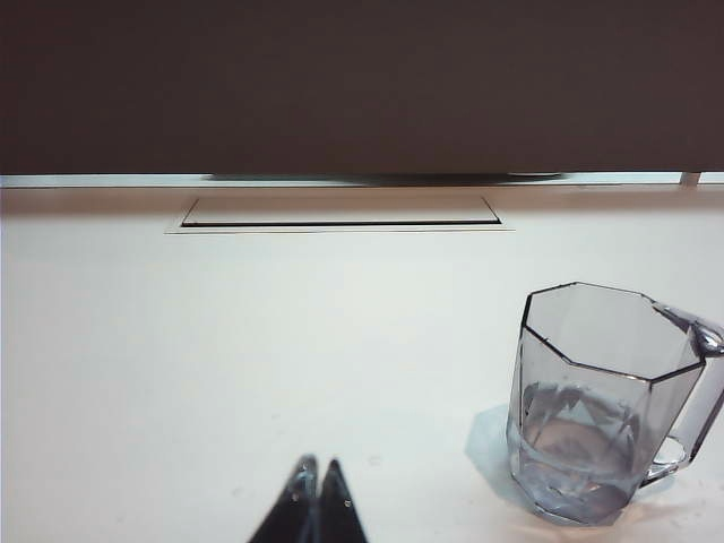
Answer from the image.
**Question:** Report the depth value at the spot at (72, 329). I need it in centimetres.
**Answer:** It's roughly 41cm from the lens.

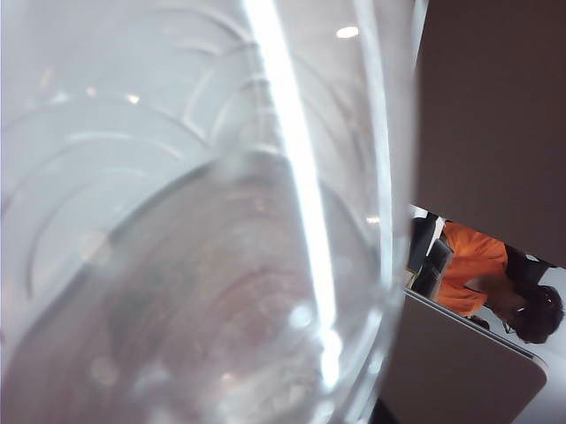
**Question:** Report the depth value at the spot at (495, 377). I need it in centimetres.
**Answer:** It's roughly 68cm from the lens.

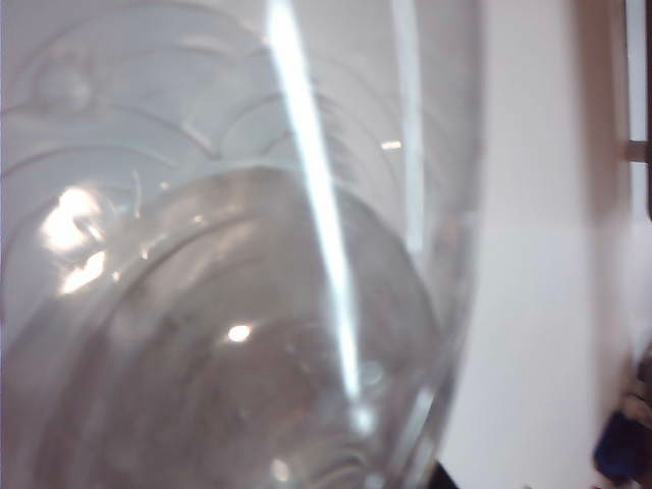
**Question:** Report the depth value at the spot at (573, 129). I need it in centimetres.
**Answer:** It's roughly 42cm from the lens.

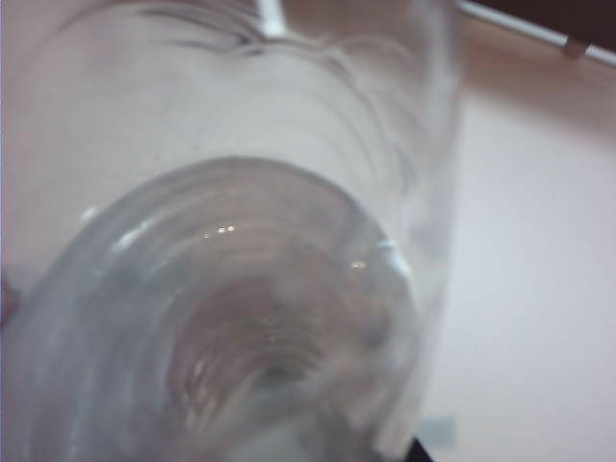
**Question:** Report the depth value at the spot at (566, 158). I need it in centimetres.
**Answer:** It's roughly 44cm from the lens.

